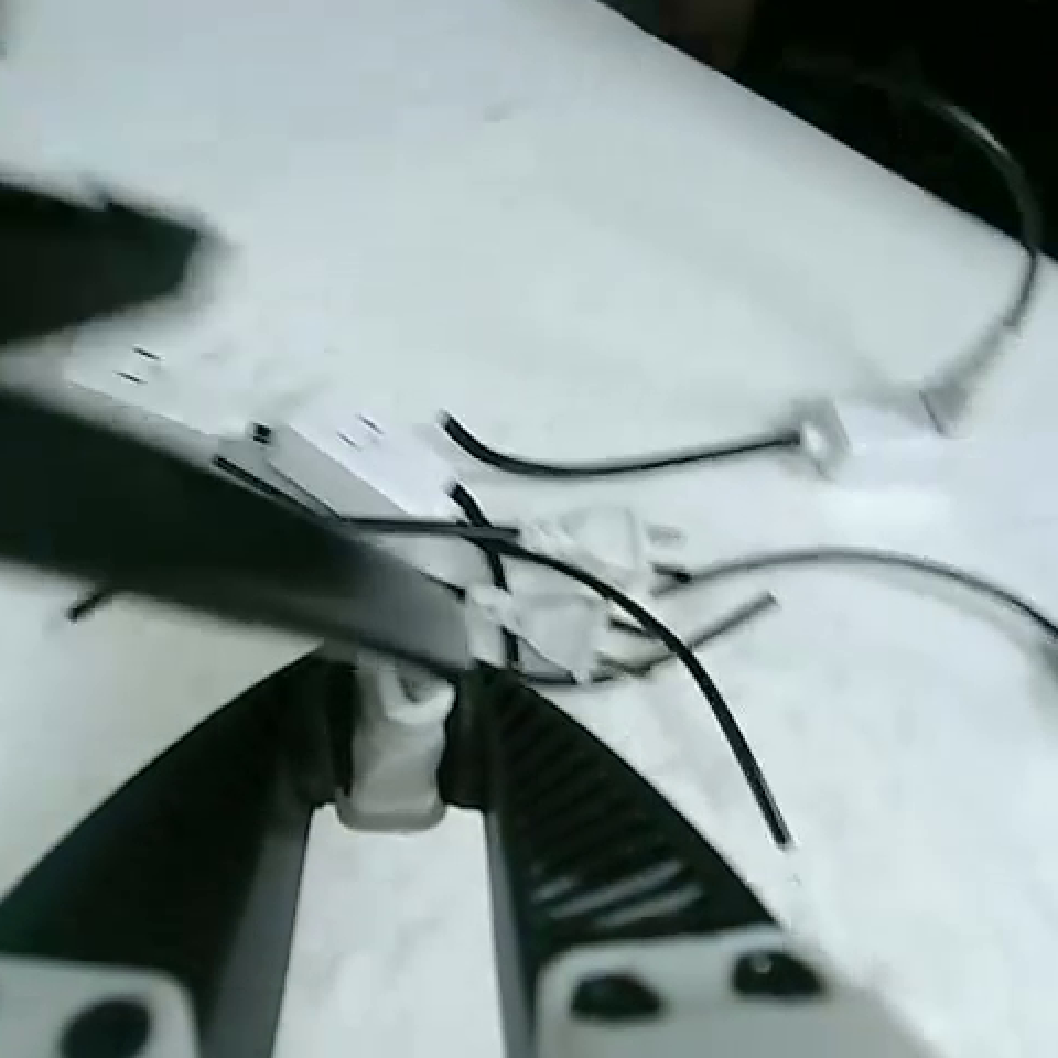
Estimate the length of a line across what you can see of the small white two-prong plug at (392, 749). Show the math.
Real size ≈ 1.1 cm
Edges: (353, 742), (442, 758)
Size in pixels = √((442 - 353)² + (758 - 742)²) = 90 px
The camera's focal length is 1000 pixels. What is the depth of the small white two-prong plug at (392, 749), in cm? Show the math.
Depth = focal length × real size / size in pixels = 1000 × 1.1 / 90 = 12.2 cm
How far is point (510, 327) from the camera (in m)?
0.364
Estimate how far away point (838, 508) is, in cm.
32.5
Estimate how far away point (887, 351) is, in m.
0.373
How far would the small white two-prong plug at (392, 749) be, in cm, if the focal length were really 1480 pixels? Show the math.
Depth = focal length × real size / size in pixels = 1480 × 1.1 / 90 = 18.1 cm
